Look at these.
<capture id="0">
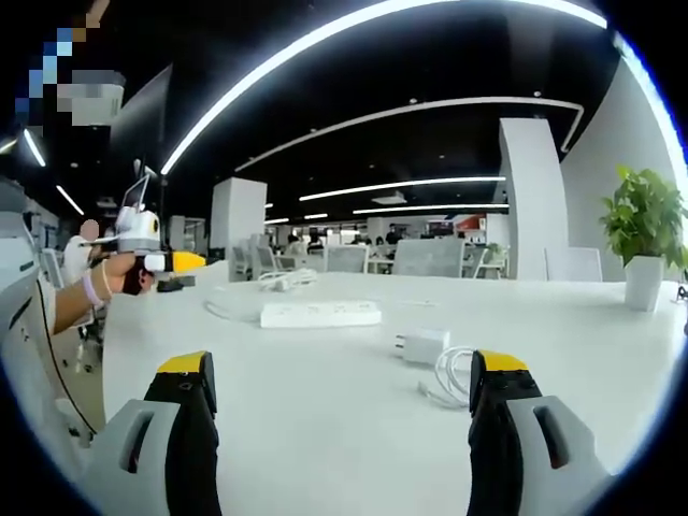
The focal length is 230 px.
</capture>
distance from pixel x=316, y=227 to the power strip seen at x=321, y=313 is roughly 5.0 m
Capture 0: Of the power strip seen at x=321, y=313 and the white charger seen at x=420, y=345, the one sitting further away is the power strip.
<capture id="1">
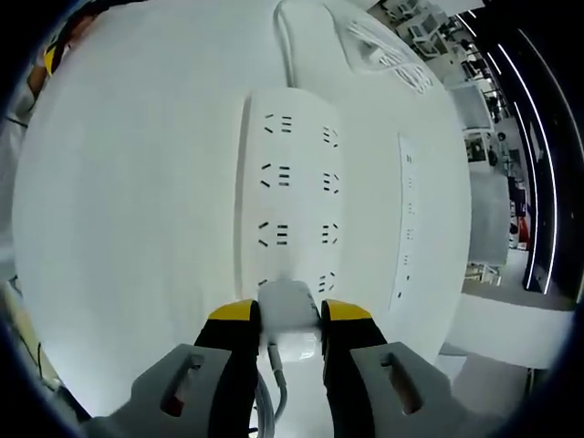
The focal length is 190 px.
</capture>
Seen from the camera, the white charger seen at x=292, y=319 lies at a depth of 0.1 m.
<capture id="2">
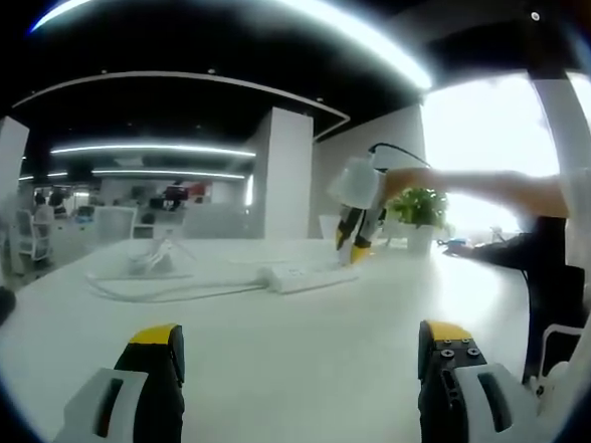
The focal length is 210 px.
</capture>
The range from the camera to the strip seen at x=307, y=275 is 0.3 m.
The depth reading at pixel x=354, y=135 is 3.0 m.
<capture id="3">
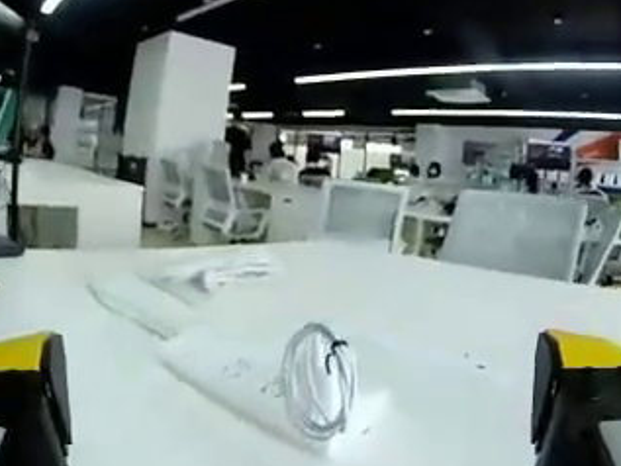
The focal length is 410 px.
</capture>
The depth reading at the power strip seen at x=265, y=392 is 0.3 m.
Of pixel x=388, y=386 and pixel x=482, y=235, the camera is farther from pixel x=482, y=235.
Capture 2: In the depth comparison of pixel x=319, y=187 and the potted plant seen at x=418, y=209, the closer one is the potted plant seen at x=418, y=209.
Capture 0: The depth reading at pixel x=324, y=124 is 2.9 m.
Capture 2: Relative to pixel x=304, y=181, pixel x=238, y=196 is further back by 1.2 m.
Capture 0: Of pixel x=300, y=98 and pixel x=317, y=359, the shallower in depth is pixel x=317, y=359.
